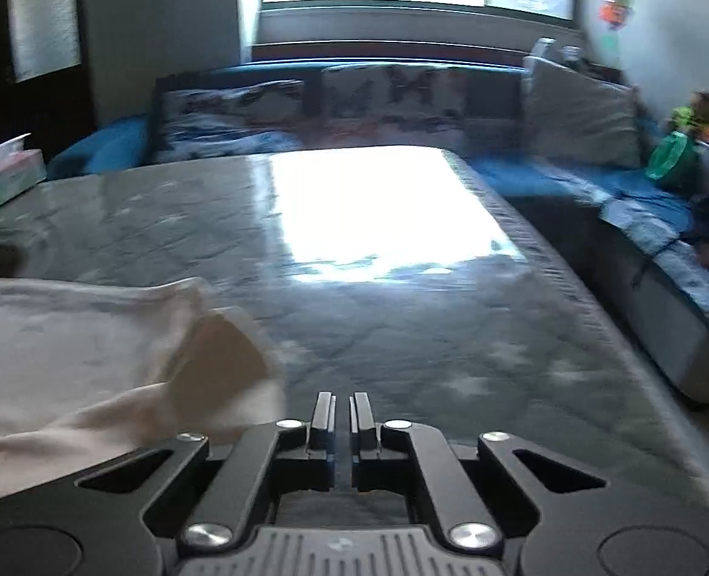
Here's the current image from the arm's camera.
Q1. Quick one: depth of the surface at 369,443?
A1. I'd estimate 10.4 centimetres.

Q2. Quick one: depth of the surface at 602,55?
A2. I'd estimate 218.7 centimetres.

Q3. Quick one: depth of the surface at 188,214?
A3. I'd estimate 43.7 centimetres.

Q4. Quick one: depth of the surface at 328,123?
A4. I'd estimate 179.3 centimetres.

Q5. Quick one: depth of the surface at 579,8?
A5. I'd estimate 230.9 centimetres.

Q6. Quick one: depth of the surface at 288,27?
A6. I'd estimate 229.2 centimetres.

